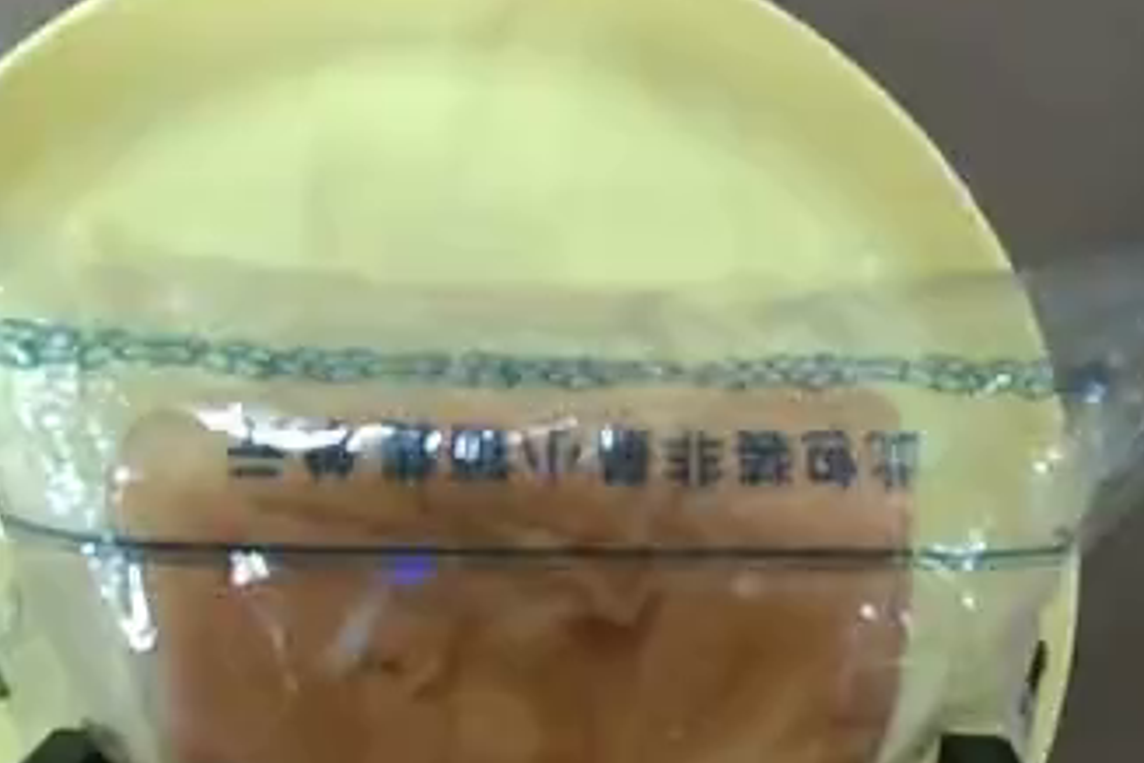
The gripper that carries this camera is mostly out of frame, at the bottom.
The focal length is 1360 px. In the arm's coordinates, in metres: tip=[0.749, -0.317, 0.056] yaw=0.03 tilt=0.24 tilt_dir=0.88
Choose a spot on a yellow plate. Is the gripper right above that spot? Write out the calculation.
Yellow plate: at (397, 82)
Where the gripper would land: (539, 750)
Offset right in the image ≈ -0.017 m
Offset up in the image ≈ 0.088 m
Image right, in the arm's axes = (cos(yaw), sin(yaw)) = (cos(0.03), sin(0.03)) = (1.000, 0.030)
Image up, in the arm's axes = (-sin(yaw), cos(yaw)) = (-0.030, 1.000)
Move = offset right × image right + offset up × image up = -0.017 × (1.000, 0.030) + 0.088 × (-0.030, 1.000) = (-0.020, 0.087) m
New position = tip + move = (0.749, -0.317) + (-0.020, 0.087) = (0.729, -0.230) m
Length of the move = √((-0.020)² + 0.087²) = 0.089 m
Lined up (within 0.02 m)? 0.089 ≥ 0.02, so no
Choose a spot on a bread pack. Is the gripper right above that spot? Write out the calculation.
Bread pack: at (523, 603)
Where the gripper would land: (539, 750)
Offset right in the image ≈ -0.003 m
Offset up in the image ≈ 0.021 m
Image right, in the arm's axes = (cos(yaw), sin(yaw)) = (cos(0.03), sin(0.03)) = (1.000, 0.030)
Image up, in the arm's axes = (-sin(yaw), cos(yaw)) = (-0.030, 1.000)
Move = offset right × image right + offset up × image up = -0.003 × (1.000, 0.030) + 0.021 × (-0.030, 1.000) = (-0.004, 0.021) m
New position = tip + move = (0.749, -0.317) + (-0.004, 0.021) = (0.745, -0.296) m
Length of the move = √((-0.004)² + 0.021²) = 0.021 m
Lined up (within 0.02 m)? 0.021 ≥ 0.02, so no
